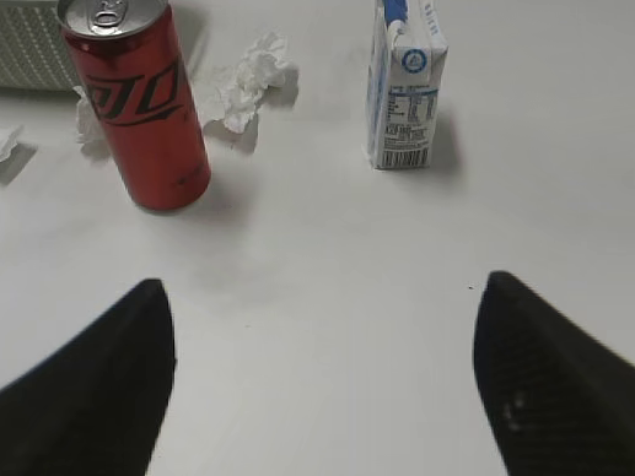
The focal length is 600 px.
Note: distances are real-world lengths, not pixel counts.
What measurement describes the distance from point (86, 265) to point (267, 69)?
182 millimetres

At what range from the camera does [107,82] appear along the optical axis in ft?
0.995

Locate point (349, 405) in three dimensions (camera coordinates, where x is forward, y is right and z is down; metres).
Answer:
(0.322, 0.017, 0.087)

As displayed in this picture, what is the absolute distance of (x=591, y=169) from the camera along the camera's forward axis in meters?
0.414

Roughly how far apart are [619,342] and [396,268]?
0.131 m

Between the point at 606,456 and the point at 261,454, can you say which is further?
the point at 261,454

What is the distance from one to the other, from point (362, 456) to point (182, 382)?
10.2 cm

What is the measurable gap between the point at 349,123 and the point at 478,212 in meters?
0.118

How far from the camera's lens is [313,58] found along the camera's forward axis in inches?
19.13

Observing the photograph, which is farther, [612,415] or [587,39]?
[587,39]

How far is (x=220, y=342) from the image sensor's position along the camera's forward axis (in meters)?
0.344

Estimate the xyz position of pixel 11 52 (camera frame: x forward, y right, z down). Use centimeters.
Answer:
(41.0, -20.7, -12.6)

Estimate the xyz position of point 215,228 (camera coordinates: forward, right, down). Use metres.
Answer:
(0.389, -0.065, -0.006)

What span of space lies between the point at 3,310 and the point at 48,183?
9.6 cm

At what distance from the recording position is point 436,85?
13.87 inches

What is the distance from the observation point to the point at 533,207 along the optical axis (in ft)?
1.298

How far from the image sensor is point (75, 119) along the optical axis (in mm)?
447

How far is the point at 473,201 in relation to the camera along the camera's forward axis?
399 mm

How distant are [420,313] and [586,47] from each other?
11.63 inches

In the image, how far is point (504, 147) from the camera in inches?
16.79

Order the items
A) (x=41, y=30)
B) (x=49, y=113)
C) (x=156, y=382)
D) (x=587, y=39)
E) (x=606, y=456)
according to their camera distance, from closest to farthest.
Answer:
(x=606, y=456)
(x=156, y=382)
(x=41, y=30)
(x=49, y=113)
(x=587, y=39)

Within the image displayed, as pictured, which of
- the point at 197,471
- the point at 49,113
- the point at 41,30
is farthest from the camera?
the point at 49,113
